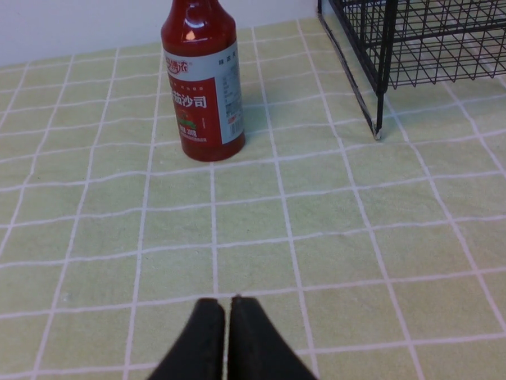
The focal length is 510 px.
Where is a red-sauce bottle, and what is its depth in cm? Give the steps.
Pixel: (199, 37)
Edges: (170, 82), (239, 76)
Apparent size = √((239 - 170)² + (82 - 76)²) = 69 px
Physical size ≈ 4.8 cm
Depth = focal length × physical size / apparent size = 510 × 4.8 / 69 = 35.5 cm
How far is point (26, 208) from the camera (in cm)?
37.0
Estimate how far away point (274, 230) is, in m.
0.324
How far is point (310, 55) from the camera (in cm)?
49.0
